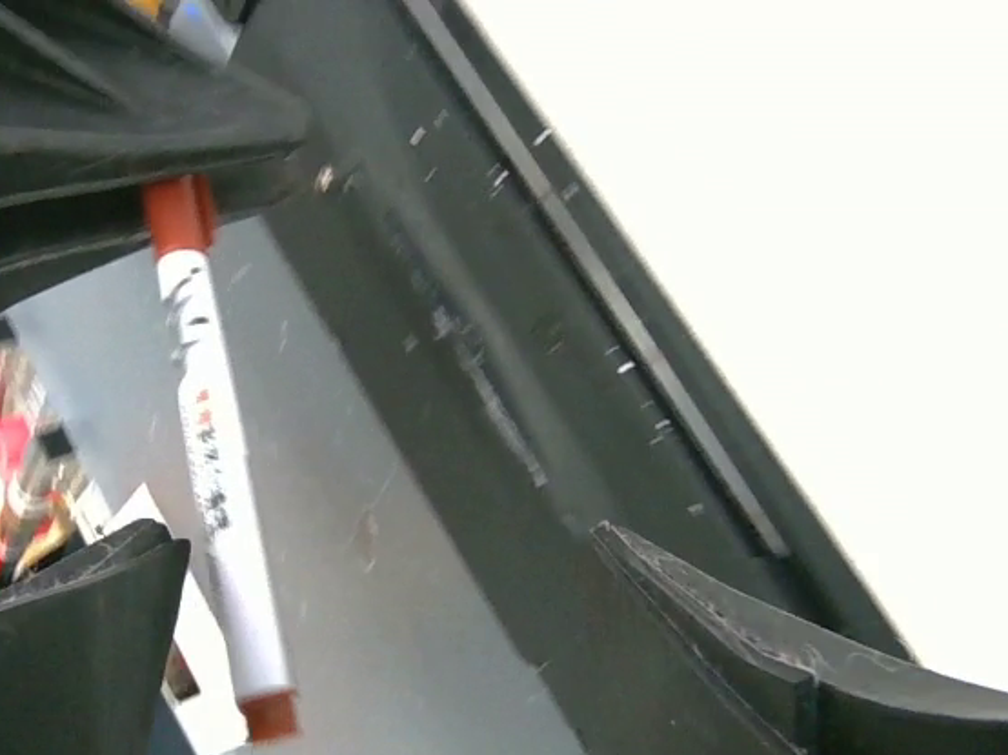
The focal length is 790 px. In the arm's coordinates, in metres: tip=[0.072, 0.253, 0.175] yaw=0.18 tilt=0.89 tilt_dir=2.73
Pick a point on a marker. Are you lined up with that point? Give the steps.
Marker: at (175, 201)
Spot straight below the gripper: (746, 345)
Gap right in the image ≈ -0.065 m
Gap up in the image ≈ 0.054 m
Image right, in the arm's axes = (cos(yaw), sin(yaw)) = (cos(0.18), sin(0.18)) = (0.984, 0.179)
Image up, in the arm's axes = (-sin(yaw), cos(yaw)) = (-0.179, 0.984)
Move = gap right × image right + gap up × image up = -0.065 × (0.984, 0.179) + 0.054 × (-0.179, 0.984) = (-0.074, 0.042) m
New position = tip + move = (0.072, 0.253) + (-0.074, 0.042) = (-0.002, 0.295) m
Distance to move = √((-0.074)² + 0.042²) = 0.085 m
Lined up (within 0.02 m)? 0.085 ≥ 0.02, so no
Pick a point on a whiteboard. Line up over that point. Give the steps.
Whiteboard: at (877, 168)
Spot straight below the gripper: (746, 345)
Gap right in the image ≈ 0.027 m
Gap up in the image ≈ 0.057 m
Image right, in the arm's axes = (cos(yaw), sin(yaw)) = (cos(0.18), sin(0.18)) = (0.984, 0.179)
Image up, in the arm's axes = (-sin(yaw), cos(yaw)) = (-0.179, 0.984)
Move = gap right × image right + gap up × image up = 0.027 × (0.984, 0.179) + 0.057 × (-0.179, 0.984) = (0.016, 0.061) m
New position = tip + move = (0.072, 0.253) + (0.016, 0.061) = (0.088, 0.314) m
Distance to move = √(0.016² + 0.061²) = 0.063 m
Lined up to begin with (within 0.02 m)? 0.063 ≥ 0.02, so no
